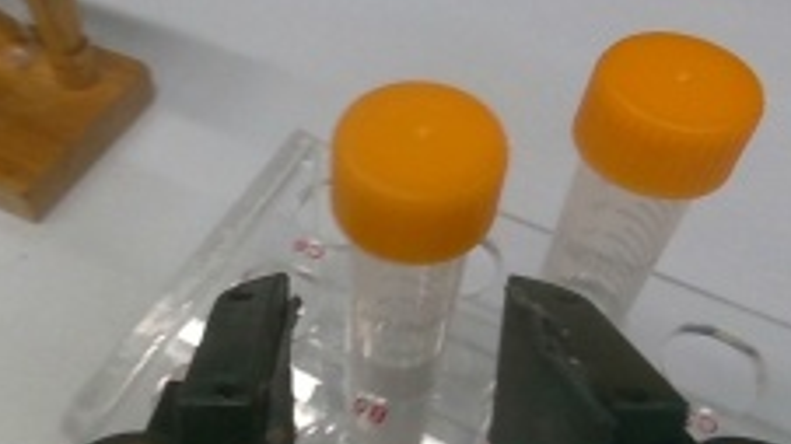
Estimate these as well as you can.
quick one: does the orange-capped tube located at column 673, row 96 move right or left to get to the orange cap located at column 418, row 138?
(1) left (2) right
(1) left
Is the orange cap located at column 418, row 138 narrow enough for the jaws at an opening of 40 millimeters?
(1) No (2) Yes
(2) Yes
